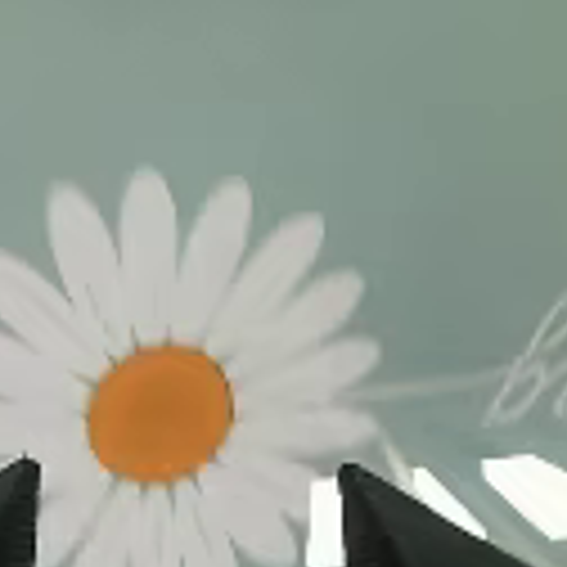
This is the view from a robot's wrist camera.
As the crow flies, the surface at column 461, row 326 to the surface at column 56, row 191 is 11.5cm.
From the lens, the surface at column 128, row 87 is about 23.9cm away.
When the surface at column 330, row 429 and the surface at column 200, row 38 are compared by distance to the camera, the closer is the surface at column 200, row 38.
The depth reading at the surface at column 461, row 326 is 29.3cm.
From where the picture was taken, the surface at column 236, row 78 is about 24.7cm away.
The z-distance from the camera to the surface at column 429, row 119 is 26.8cm.
